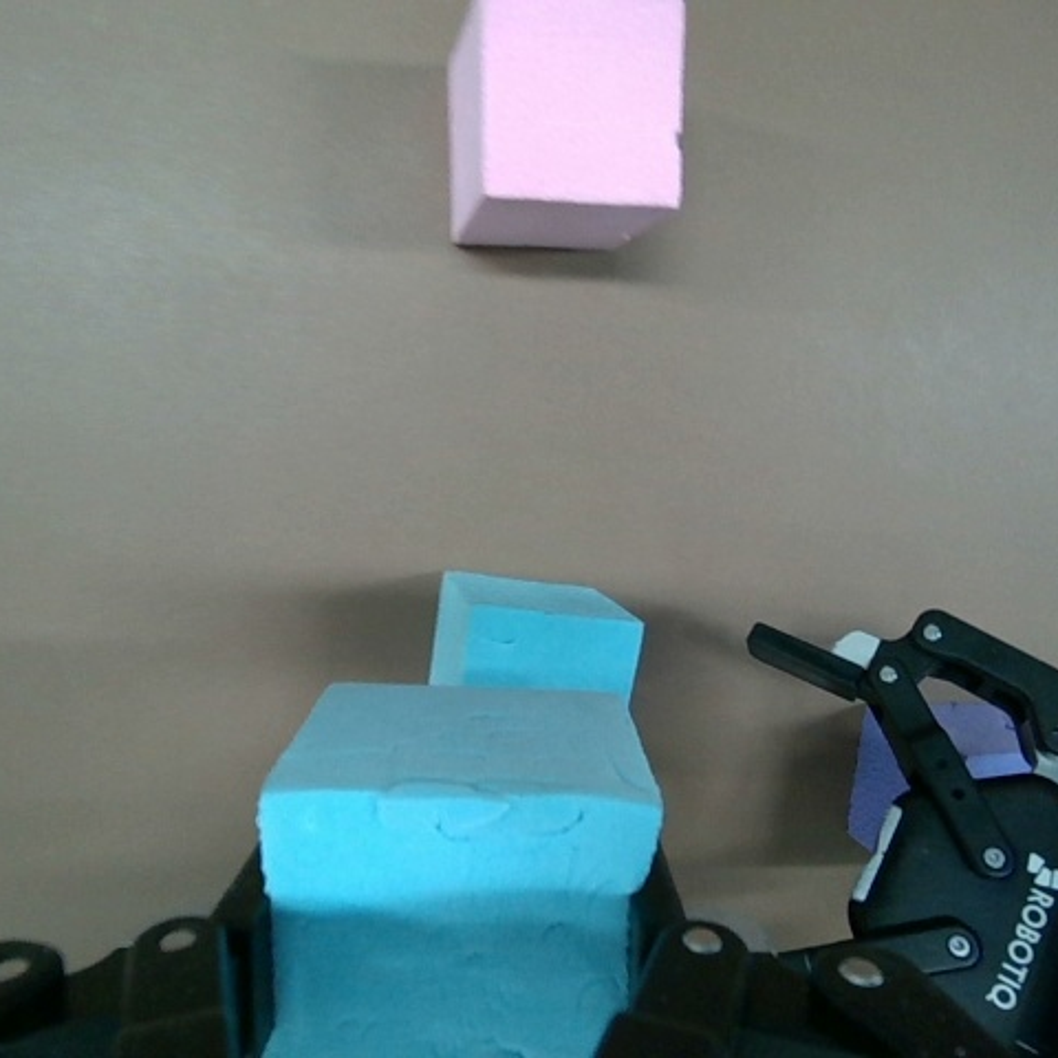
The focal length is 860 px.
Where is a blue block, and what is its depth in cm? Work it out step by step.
Location: (457, 836)
Opposite edges: (265, 870), (646, 870)
Size in the image = 646 - 265 = 381 px
Actual size ~ 5.6 cm
Distance = focal length * actual size / size in the image = 860 * 5.6 / 381 = 12.6 cm
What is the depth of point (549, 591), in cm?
31.1
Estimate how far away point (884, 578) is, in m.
0.362
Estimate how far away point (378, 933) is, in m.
0.125
